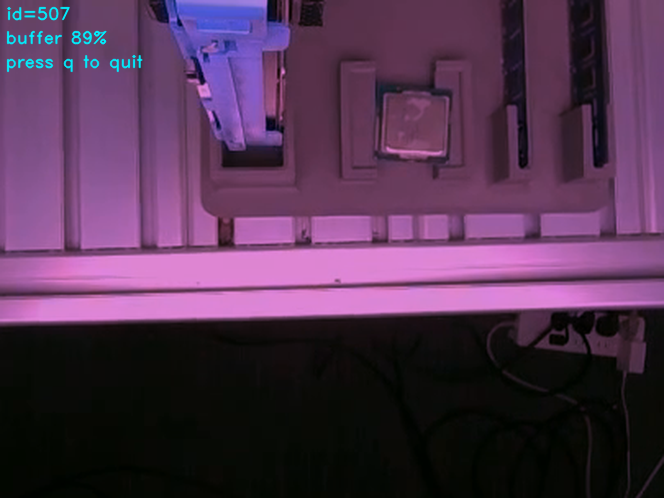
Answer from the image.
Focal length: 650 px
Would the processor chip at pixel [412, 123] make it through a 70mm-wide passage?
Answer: yes
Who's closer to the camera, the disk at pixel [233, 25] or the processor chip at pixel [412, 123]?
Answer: the disk
